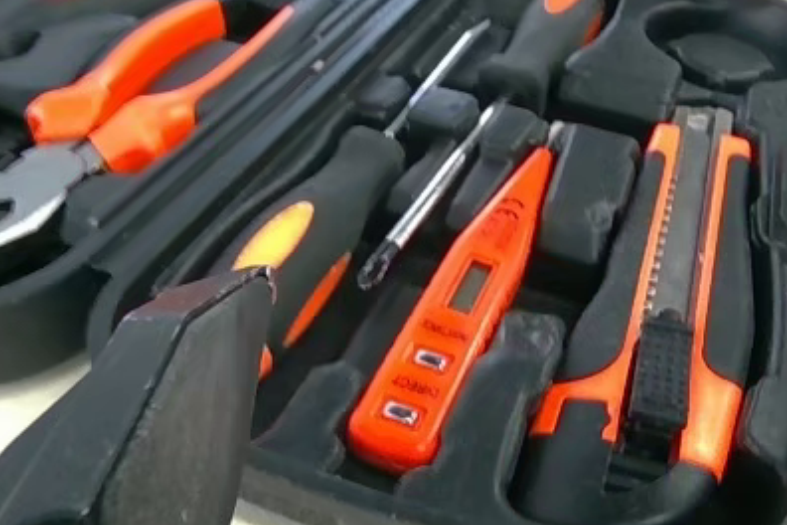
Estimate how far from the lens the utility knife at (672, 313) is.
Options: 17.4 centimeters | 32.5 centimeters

17.4 centimeters

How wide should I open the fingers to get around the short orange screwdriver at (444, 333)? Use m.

0.018 meters

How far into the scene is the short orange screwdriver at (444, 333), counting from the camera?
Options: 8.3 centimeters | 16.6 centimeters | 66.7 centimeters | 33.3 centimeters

16.6 centimeters

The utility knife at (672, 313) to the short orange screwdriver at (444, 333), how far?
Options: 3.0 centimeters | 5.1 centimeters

5.1 centimeters

